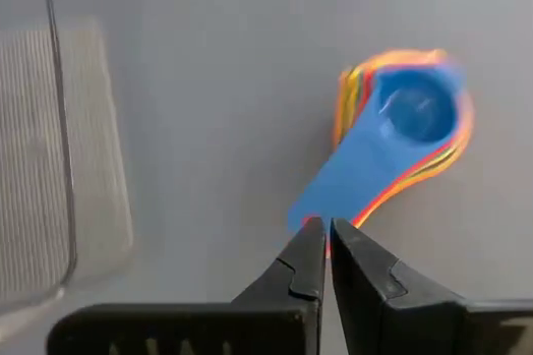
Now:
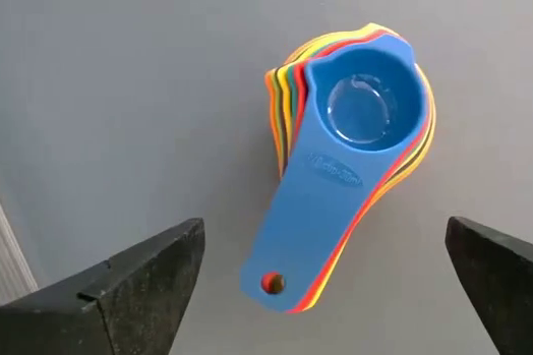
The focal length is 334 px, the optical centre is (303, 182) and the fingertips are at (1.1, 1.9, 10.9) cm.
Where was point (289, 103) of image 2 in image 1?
[354, 98]
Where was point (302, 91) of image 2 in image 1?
[366, 91]
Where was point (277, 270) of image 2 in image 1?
[316, 215]
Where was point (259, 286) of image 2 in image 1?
[300, 224]
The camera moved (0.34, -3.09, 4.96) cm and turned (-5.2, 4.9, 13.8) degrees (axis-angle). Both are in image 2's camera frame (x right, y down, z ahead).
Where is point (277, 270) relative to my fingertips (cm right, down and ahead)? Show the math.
Match in image 1: (316, 215)
Lens distortion: small
With the camera's turn undone = (316, 215) rotated by (5.2, -4.9, -13.8) degrees = (292, 184)
Shift in y = 184 - 270 = -86 px
Pixels from centre = 184 - 182 = 2 px
Depth = (focal length * move down - pixels from centre * move ahead) / shift = (334 * (-3.09) - 2 * 4.96) / (-86) = (-1032.06 - 9.92) / (-86) = -1041.98 / (-86) = 12.1 cm
Right of the camera = (x - centre x) * depth / focal length = (277 - 303) * 12.1 / 334 = -0.9 cm
Down from the camera = (y - centre y) * depth / focal length = (270 - 182) * 12.1 / 334 = 3.2 cm
Offset = (right, down, depth) - fingertips = (-0.9, 3.2, 12.1) - (1.1, 1.9, 10.9) = (-2.0, 1.3, 1.2) cm
Between the fingers? maybe
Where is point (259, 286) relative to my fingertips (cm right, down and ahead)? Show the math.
Match in image 1: (300, 224)
Lens distortion: small
With the camera's turn undone = (300, 224) rotated by (5.2, -4.9, -13.8) degrees = (278, 197)
Shift in y = 197 - 286 = -89 px
Pixels from centre = 197 - 182 = 15 px
Depth = (focal length * move down - pixels from centre * move ahead) / shift = (334 * (-3.09) - 15 * 4.96) / (-89) = (-1032.06 - 74.4) / (-89) = -1106.46 / (-89) = 12.4 cm
Right of the camera = (x - centre x) * depth / focal length = (259 - 303) * 12.4 / 334 = -1.6 cm
Down from the camera = (y - centre y) * depth / focal length = (286 - 182) * 12.4 / 334 = 3.9 cm
Offset = (right, down, depth) - fingertips = (-1.6, 3.9, 12.4) - (1.1, 1.9, 10.9) = (-2.7, 2.0, 1.5) cm
Between the fingers? no
